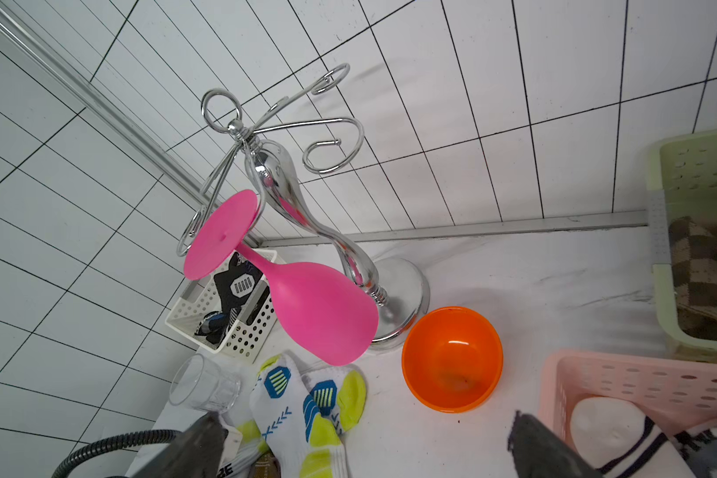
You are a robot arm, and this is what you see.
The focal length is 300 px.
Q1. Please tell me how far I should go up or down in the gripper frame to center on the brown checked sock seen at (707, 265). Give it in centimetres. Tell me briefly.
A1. The gripper should go 3.2 cm down.

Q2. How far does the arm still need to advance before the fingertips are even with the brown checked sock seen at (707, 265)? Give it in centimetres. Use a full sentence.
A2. The fingertips would draw even with the brown checked sock seen at (707, 265) after a forward move of 17.8 cm.

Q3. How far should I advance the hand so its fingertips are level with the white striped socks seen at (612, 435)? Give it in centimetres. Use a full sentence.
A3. Along where the gripper points, the separation between its tips and the white striped socks seen at (612, 435) is 10.6 cm.

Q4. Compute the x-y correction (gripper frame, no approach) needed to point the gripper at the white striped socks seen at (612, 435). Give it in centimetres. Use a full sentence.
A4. It's 21.4 cm to the right and 15.0 cm down in the gripper's frame.

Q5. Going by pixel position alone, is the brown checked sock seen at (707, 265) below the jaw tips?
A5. No.

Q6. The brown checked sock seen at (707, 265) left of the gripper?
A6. No.

